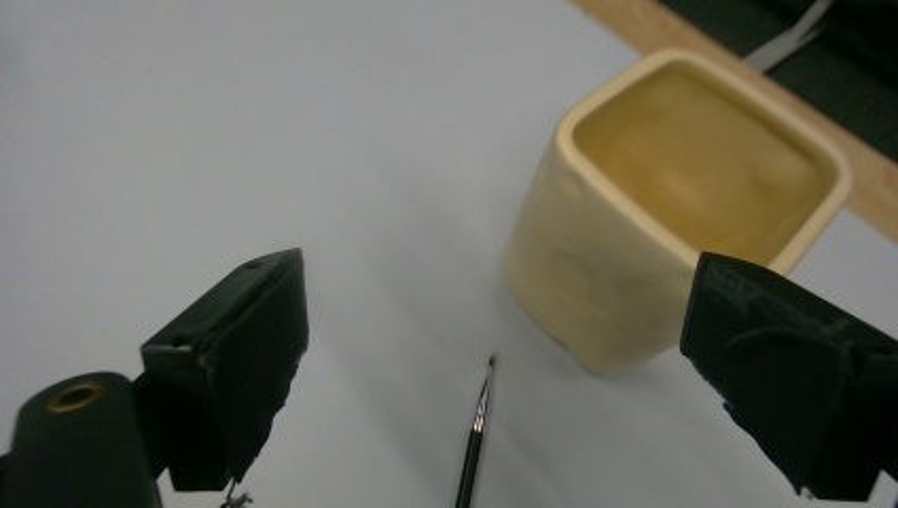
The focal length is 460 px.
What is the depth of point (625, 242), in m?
0.144
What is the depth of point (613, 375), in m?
0.227
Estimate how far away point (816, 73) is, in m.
1.360
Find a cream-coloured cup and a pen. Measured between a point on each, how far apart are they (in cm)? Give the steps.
Cream-coloured cup: at (685, 172), depth ≈ 20.6 cm
Pen: at (473, 454), depth ≈ 20.5 cm
Offset in the image plane ≈ 15.8 cm
Depth offset = 20.6 - 20.5 = 0.1 cm
Straight-line distance = √(offset in the image plane² + depth offset²) = √(15.8² + 0.1²) = 15.8 cm
